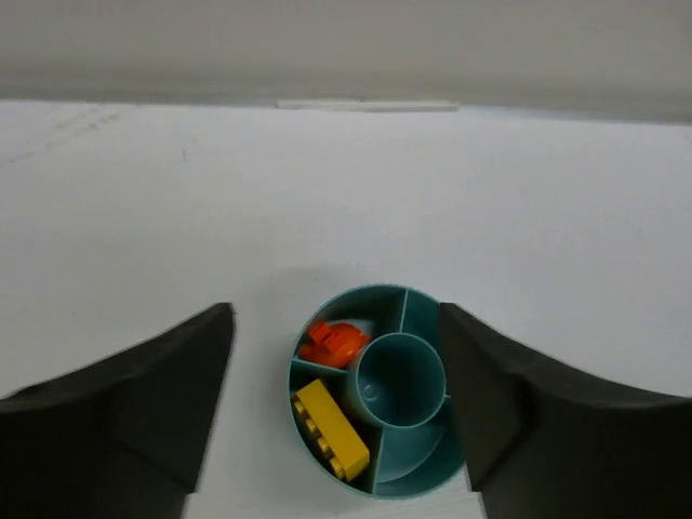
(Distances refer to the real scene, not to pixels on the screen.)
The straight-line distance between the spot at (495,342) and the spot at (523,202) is 17.8 inches.
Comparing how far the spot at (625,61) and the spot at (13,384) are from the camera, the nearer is the spot at (13,384).
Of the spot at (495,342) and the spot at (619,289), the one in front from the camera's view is the spot at (495,342).
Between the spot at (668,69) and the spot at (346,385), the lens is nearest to the spot at (346,385).
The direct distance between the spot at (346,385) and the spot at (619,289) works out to 14.8 inches.
